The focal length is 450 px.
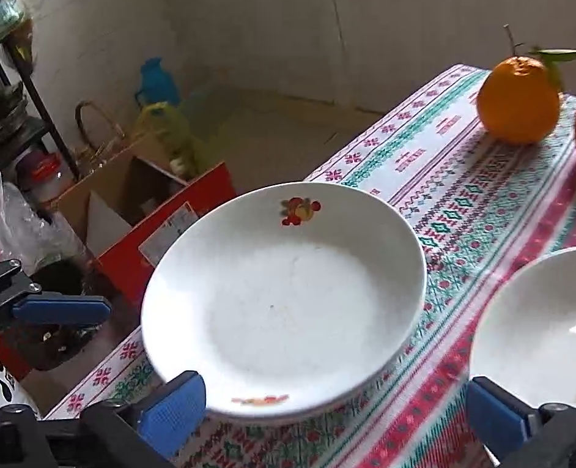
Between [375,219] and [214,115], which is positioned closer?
[375,219]

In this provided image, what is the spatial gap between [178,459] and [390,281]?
6.78 inches

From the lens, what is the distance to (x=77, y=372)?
0.846 m

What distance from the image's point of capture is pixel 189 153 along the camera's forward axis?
129.2cm

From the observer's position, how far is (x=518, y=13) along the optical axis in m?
0.846

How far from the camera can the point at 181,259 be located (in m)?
0.319

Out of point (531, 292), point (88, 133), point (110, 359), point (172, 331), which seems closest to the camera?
point (531, 292)

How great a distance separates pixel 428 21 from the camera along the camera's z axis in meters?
1.024

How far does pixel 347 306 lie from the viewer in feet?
0.942

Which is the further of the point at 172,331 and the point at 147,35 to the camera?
the point at 147,35

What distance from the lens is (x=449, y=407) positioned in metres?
0.229

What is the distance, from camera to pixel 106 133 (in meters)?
1.502

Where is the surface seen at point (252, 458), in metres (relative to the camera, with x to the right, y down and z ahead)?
(-0.023, 0.126, 0.236)

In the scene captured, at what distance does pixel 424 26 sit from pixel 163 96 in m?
0.968

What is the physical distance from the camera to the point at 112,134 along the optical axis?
1473 millimetres

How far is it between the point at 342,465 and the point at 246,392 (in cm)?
6.8

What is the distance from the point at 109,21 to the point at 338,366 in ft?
5.546

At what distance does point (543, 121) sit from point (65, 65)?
160.5cm

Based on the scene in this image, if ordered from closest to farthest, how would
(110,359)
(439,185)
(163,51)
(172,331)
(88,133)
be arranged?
(172,331) < (110,359) < (439,185) < (88,133) < (163,51)

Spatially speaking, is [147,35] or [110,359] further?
[147,35]

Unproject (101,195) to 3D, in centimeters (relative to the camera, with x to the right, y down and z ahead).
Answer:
(-45.3, -9.9, 104.1)

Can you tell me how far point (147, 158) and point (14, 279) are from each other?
892mm

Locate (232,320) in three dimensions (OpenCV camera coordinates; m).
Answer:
(-0.038, 0.058, 0.301)
